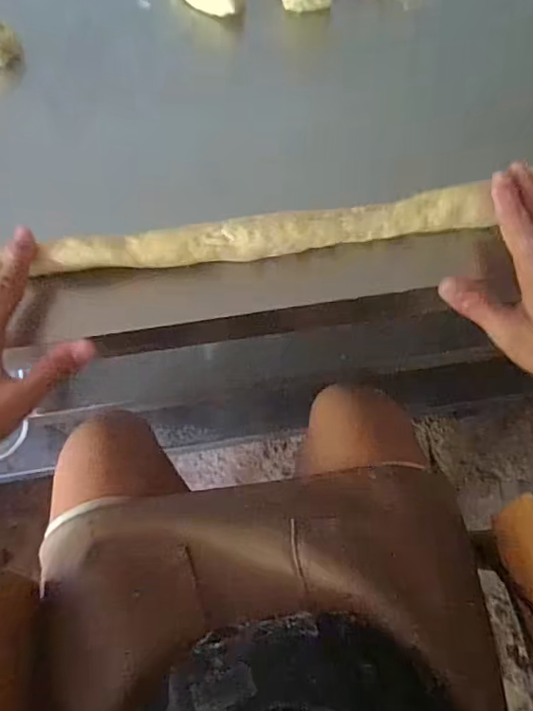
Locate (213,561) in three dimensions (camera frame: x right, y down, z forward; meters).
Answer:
(-0.052, 0.201, 0.526)

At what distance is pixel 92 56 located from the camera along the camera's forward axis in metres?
0.577

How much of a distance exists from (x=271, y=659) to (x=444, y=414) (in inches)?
33.83

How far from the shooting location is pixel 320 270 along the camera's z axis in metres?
0.468

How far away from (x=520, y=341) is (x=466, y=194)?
13.7 centimetres

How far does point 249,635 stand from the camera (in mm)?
454

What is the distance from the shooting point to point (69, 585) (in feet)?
1.688

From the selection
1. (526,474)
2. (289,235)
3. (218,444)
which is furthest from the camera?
(526,474)

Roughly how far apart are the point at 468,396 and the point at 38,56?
100.4 cm

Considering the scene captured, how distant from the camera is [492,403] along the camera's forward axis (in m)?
1.175

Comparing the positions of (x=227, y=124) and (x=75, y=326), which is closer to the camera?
(x=75, y=326)

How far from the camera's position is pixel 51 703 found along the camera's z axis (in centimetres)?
47.5

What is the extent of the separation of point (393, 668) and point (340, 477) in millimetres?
180

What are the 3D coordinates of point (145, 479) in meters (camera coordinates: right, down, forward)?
(-0.151, 0.155, 0.670)

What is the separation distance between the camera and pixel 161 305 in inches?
17.95

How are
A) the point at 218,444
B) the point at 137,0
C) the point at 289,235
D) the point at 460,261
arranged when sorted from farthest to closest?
1. the point at 218,444
2. the point at 137,0
3. the point at 460,261
4. the point at 289,235

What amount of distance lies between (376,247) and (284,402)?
583mm

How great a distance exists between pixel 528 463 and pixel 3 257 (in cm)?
112.7

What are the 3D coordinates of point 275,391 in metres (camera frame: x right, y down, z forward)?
(0.017, 0.068, 1.016)

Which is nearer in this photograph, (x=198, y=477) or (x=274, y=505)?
(x=274, y=505)

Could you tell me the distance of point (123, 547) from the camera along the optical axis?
0.528 metres

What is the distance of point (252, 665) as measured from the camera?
1.450 feet

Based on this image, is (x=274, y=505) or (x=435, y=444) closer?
(x=274, y=505)
